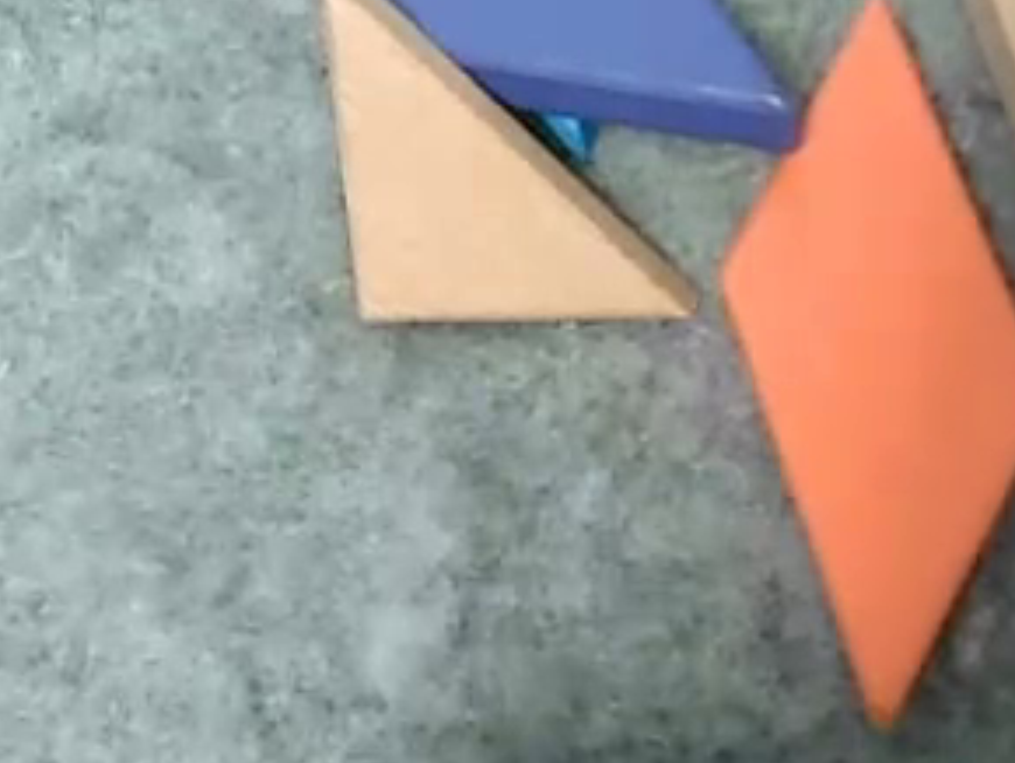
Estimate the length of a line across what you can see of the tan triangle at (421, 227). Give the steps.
Physical size ~ 2.2 cm
Edges: (357, 298), (519, 123)
Apparent size = sqrt((519 - 357)**2 + (298 - 123)**2) = 238 px
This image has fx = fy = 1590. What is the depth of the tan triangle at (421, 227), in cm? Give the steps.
Depth = focal length * physical size / apparent size = 1590 * 2.2 / 238 = 14.7 cm
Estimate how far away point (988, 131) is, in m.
0.157
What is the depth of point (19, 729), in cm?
14.9
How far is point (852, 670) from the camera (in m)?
0.142
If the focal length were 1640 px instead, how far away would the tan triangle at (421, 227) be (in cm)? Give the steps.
Depth = focal length * physical size / apparent size = 1640 * 2.2 / 238 = 15.2 cm
